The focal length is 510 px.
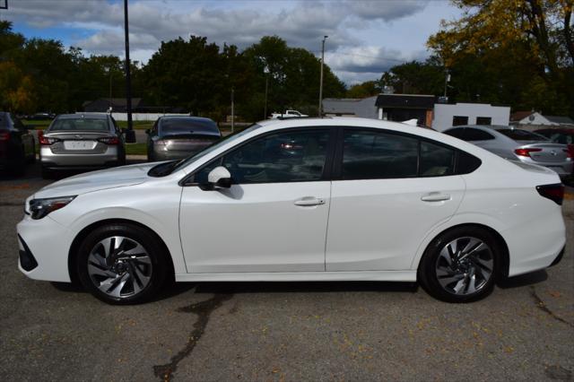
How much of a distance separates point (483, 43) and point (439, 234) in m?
16.1

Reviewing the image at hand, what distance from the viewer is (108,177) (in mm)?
4492

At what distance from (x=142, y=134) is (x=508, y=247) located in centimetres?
3722

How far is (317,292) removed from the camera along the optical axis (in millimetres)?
4566

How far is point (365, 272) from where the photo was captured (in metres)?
4.26

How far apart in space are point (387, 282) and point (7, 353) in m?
3.19

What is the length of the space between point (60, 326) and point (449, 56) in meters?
19.3

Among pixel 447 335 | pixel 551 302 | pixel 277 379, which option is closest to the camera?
pixel 277 379

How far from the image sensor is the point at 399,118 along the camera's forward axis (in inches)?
2047

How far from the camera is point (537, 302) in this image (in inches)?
176

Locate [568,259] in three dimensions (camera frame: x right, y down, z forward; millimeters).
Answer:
(3202, 781, 5820)

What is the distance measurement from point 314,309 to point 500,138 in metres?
9.28

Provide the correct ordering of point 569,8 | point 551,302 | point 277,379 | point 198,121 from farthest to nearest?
point 569,8, point 198,121, point 551,302, point 277,379

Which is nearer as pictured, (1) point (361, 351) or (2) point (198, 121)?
(1) point (361, 351)

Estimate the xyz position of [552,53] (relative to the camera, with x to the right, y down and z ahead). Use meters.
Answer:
(9.14, -4.75, 17.62)

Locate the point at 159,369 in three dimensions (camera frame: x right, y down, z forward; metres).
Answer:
(-0.80, 1.12, 3.20)

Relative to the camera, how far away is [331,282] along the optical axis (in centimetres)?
483

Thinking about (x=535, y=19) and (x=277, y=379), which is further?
(x=535, y=19)

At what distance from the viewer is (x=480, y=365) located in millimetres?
3318

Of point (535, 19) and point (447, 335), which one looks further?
point (535, 19)

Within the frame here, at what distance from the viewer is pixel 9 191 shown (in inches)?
384

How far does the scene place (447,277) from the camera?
4305 millimetres

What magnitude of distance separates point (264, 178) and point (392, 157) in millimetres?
1095
